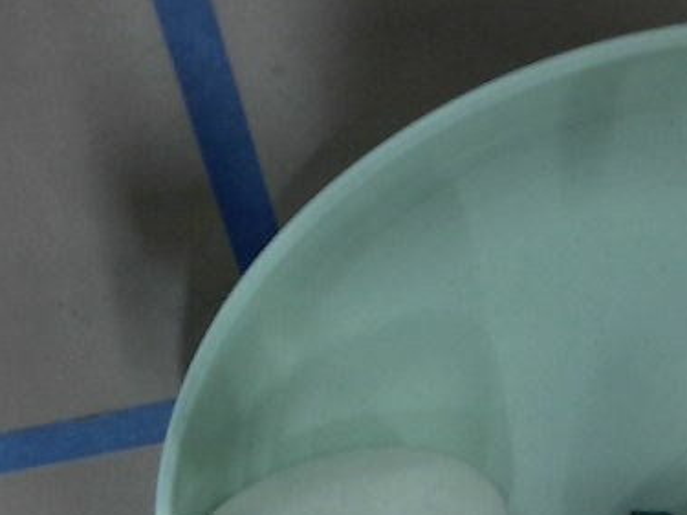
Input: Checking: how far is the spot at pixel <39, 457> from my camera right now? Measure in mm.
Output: 184mm.
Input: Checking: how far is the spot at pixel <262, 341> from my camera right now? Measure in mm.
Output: 152mm.
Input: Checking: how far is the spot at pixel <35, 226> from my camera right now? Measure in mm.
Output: 164mm.
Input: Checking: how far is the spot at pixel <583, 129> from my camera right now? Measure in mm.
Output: 145mm.
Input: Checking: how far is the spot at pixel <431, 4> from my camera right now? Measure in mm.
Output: 149mm.
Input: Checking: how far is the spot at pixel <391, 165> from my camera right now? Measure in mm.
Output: 139mm.
